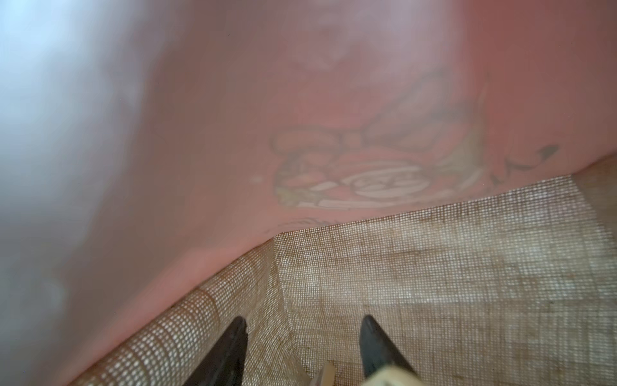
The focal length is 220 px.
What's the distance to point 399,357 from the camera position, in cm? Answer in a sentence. Along the camera's viewing axis, point 399,357 is 7 cm out.
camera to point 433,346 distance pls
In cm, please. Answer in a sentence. The estimated depth of point 433,346 from the camera is 21 cm.
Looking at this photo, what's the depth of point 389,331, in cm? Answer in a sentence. The distance between the lens and point 389,331 is 22 cm.
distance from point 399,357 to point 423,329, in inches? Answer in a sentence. A straight line from point 399,357 to point 423,329 would be 7 in long.
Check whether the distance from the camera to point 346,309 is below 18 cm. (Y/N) N.
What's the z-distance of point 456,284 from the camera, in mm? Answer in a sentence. The z-distance from the camera to point 456,284 is 195 mm.
